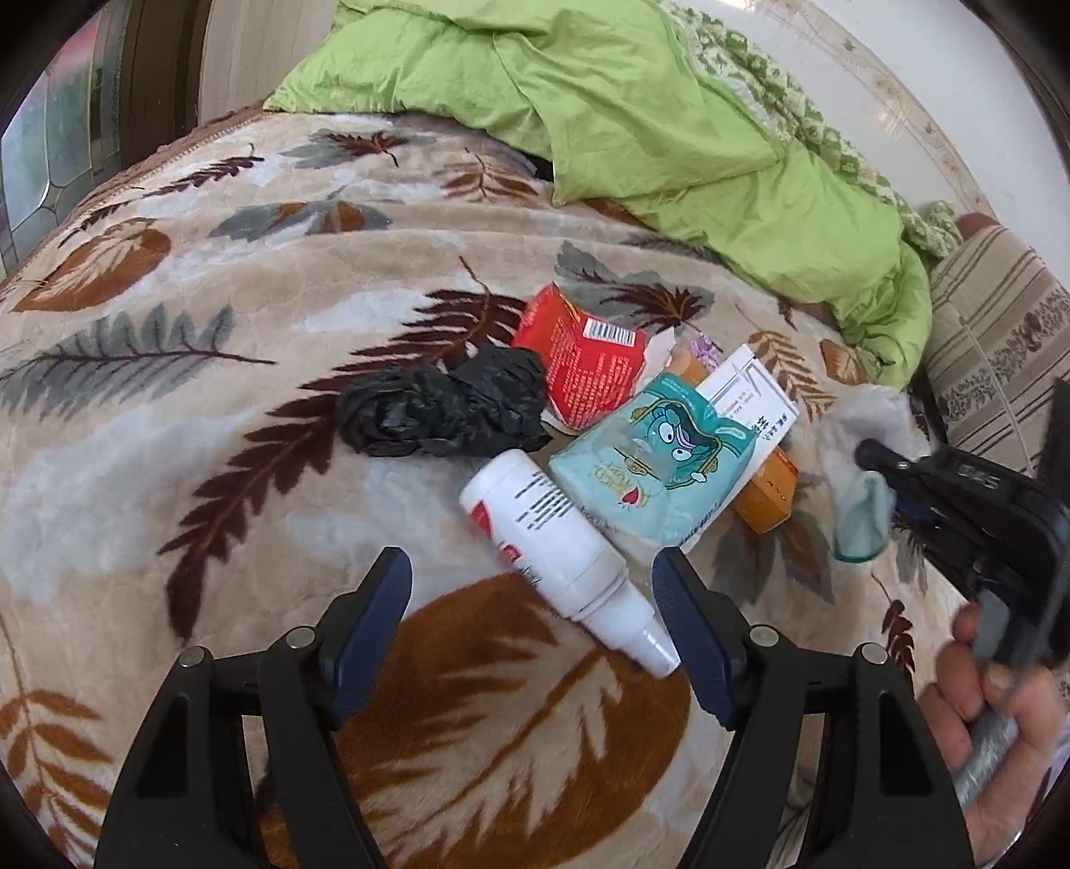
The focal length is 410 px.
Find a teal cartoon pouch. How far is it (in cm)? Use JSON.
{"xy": [656, 462], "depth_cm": 14.4}
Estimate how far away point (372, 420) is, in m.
0.129
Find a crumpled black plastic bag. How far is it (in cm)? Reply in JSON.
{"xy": [442, 408], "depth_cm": 13.0}
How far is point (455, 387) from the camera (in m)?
0.134
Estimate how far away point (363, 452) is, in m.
0.148
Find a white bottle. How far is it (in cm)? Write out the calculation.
Location: (542, 529)
Edges: (545, 600), (609, 541)
Size in the image = sqrt((609 - 545)^2 + (600 - 541)^2) = 87 px
Physical size ≈ 2.8 cm
Depth = focal length * physical size / size in the image = 410 * 2.8 / 87 = 13.2 cm
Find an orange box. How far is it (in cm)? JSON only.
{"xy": [770, 495], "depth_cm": 18.7}
